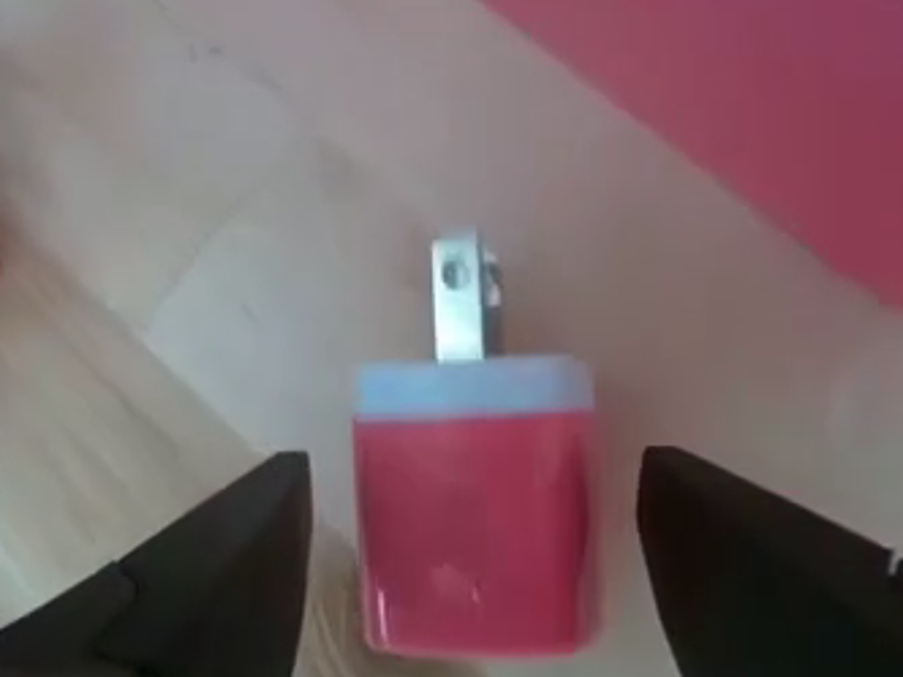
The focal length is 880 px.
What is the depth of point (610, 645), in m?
0.124
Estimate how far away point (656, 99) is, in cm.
13.1
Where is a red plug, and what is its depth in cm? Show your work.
Location: (471, 512)
Edges: (357, 449), (588, 445)
Apparent span = √((588 - 357)² + (449 - 445)²) = 231 px
Actual span ≈ 2.6 cm
Distance from the camera = focal length · actual span / apparent span = 880 · 2.6 / 231 = 9.9 cm
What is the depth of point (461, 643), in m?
0.099
